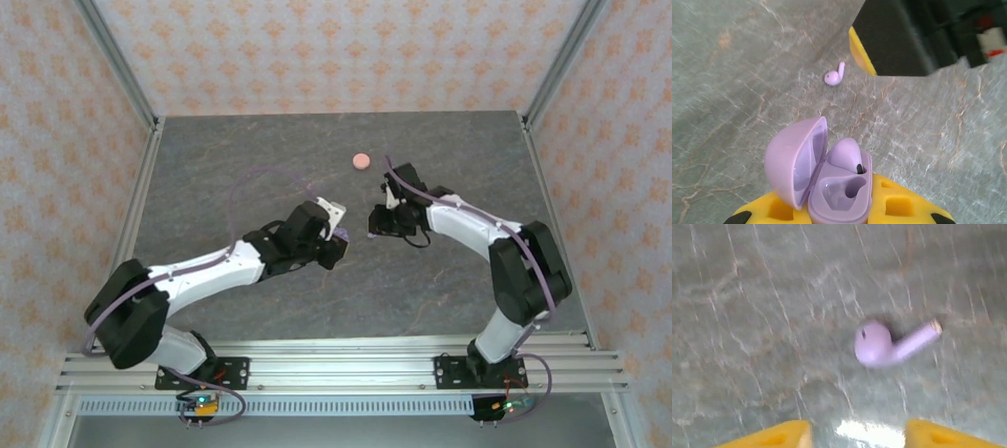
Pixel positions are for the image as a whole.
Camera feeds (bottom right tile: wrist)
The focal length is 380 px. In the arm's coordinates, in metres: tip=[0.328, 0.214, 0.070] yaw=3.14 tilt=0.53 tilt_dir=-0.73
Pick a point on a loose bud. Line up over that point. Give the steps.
Loose bud: at (884, 344)
Where the gripper would land: (916, 371)
Error right in the picture ≈ -0.011 m
Error up in the picture ≈ 0.012 m
Picture right, in the arm's axes = (cos(yaw), sin(yaw)) = (cos(3.14), sin(3.14)) = (-1.000, 0.002)
Picture up, in the arm's axes = (-sin(yaw), cos(yaw)) = (-0.002, -1.000)
Move = error right · picture right + error up · picture up = -0.011 · (-1.000, 0.002) + 0.012 · (-0.002, -1.000) = (0.011, -0.012) m
New position = tip + move = (0.328, 0.214) + (0.011, -0.012) = (0.339, 0.202) m
Distance to move = √(0.011² + (-0.012)²) = 0.016 m
Lined up already (within 0.02 m)? 0.016 < 0.02, so yes
